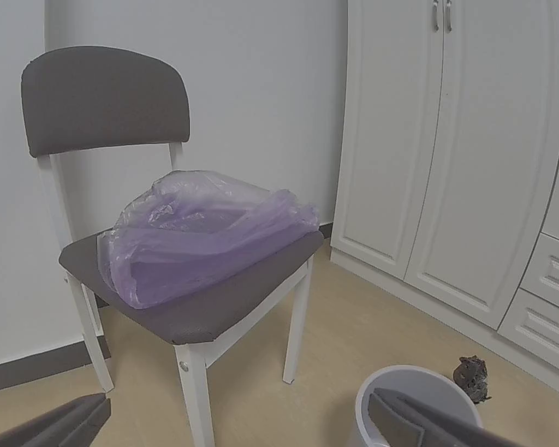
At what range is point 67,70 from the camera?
1.286 ft

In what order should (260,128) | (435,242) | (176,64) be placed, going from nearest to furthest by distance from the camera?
1. (176,64)
2. (435,242)
3. (260,128)

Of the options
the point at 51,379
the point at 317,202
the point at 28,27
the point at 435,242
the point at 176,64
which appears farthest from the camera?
the point at 317,202

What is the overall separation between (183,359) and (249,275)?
0.143 m

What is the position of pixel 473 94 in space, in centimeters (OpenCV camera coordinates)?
(60.9, -40.9, 77.9)

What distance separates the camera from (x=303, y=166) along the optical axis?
4.549 ft

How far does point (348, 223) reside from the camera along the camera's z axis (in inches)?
50.03

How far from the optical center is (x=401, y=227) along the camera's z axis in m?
1.070

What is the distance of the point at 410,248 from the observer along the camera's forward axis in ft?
3.458

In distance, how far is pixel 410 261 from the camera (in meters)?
1.061

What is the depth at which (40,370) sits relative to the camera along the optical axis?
1.792ft

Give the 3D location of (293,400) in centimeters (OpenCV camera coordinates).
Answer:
(4.9, 44.5, 64.0)

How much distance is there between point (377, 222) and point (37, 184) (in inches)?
44.77

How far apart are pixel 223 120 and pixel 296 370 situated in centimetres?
89.9

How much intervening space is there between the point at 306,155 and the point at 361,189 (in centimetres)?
33.7

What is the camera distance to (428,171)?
3.120 feet

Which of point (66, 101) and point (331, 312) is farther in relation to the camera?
point (331, 312)

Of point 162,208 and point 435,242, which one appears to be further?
point 435,242

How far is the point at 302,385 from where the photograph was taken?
2.274 ft

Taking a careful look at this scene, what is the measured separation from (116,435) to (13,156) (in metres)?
0.668

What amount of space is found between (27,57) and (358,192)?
1174 mm

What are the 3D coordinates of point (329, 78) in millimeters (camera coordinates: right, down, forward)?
(256, -706, 1336)

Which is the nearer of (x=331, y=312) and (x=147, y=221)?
(x=147, y=221)
